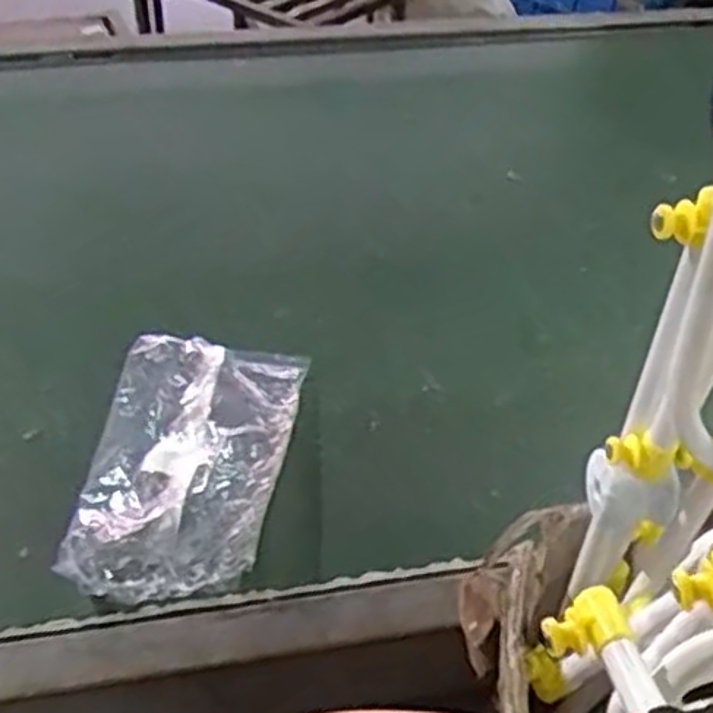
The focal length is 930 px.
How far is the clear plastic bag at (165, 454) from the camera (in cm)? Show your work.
Endpoints: (203, 338), (124, 607)
True span ≈ 23.9 cm
Span in the image = √((203 - 124)² + (607 - 338)²) = 280 px
Depth = focal length × true span / span in the image = 930 × 23.9 / 280 = 79.4 cm
